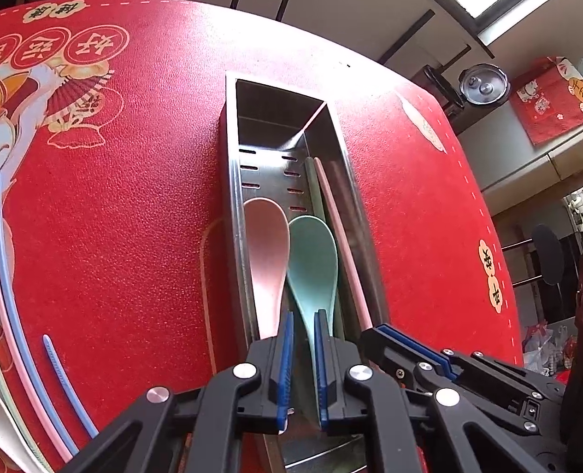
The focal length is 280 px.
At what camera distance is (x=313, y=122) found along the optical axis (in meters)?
0.243

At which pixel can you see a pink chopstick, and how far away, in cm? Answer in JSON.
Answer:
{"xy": [342, 233], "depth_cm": 20.1}

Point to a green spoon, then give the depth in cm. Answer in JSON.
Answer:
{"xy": [312, 260], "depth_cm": 19.2}

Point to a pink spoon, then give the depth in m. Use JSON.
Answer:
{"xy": [266, 252], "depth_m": 0.174}

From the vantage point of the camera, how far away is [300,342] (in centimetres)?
17.2

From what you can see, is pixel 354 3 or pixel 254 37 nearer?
pixel 254 37

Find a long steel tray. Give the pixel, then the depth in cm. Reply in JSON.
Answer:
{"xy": [231, 168], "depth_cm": 15.7}

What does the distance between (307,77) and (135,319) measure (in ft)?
1.015

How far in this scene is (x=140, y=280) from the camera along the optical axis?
14.8cm

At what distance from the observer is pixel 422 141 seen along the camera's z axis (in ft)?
1.258

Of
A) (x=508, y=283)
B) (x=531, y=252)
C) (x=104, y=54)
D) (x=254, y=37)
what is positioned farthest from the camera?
(x=531, y=252)

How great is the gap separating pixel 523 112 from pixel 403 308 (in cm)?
170.9

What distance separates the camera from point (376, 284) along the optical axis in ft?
0.580

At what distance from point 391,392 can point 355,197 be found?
14.8 centimetres

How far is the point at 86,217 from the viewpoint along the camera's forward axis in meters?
0.143

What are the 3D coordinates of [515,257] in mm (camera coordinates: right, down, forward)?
(2429, 207, 2367)

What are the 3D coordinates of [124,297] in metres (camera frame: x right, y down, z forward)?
(-0.097, 0.034, 0.140)

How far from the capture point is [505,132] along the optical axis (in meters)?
1.248

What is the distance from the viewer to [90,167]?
0.154m

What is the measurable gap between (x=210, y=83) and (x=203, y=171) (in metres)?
0.104

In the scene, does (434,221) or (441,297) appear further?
(434,221)
